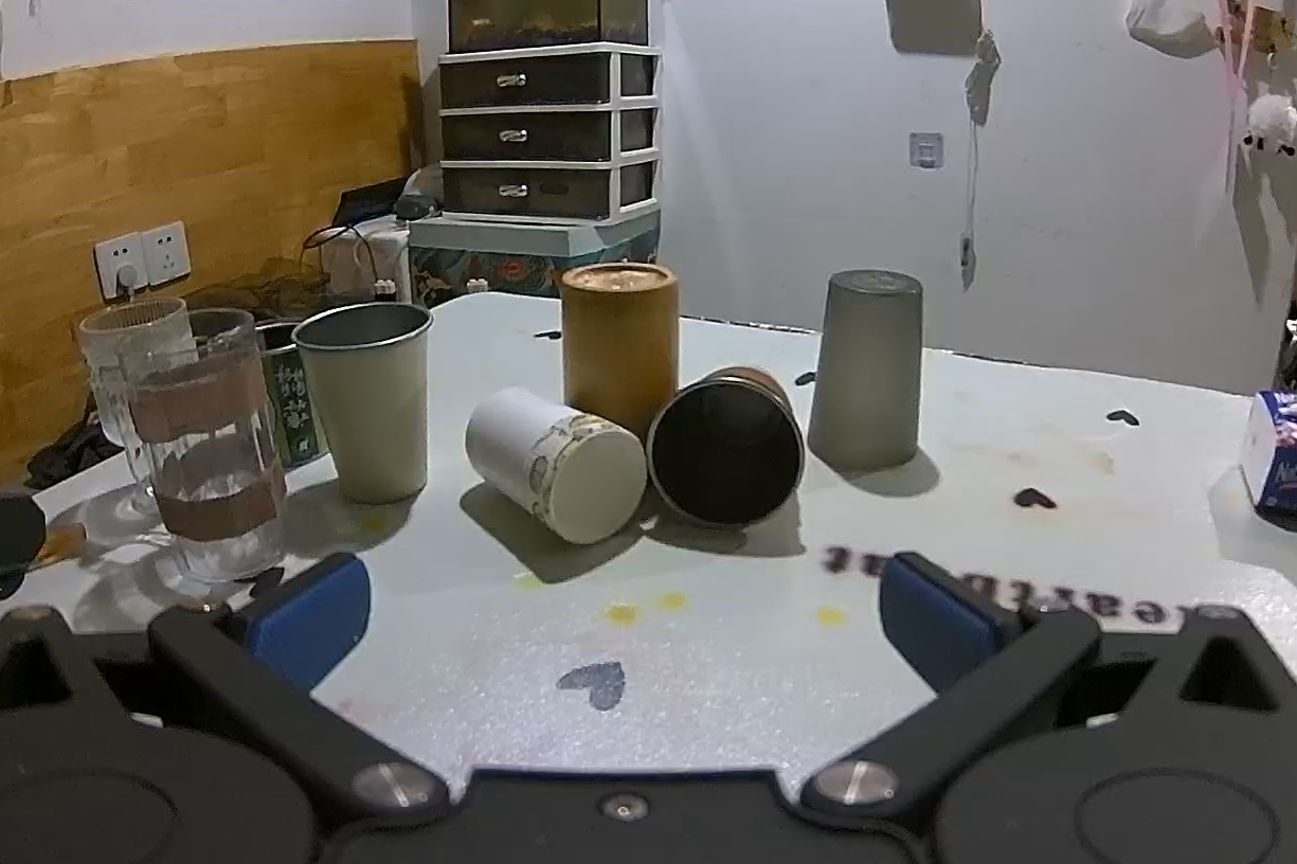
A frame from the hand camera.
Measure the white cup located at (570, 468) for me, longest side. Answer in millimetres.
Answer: 108 mm
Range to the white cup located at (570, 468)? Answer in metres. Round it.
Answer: 0.39 m
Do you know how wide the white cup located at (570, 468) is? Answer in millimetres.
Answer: 59 mm
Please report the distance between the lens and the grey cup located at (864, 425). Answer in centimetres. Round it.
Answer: 48 cm
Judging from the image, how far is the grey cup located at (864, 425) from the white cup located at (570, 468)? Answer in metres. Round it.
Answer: 0.20 m
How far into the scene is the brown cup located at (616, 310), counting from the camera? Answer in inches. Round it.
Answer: 17 in
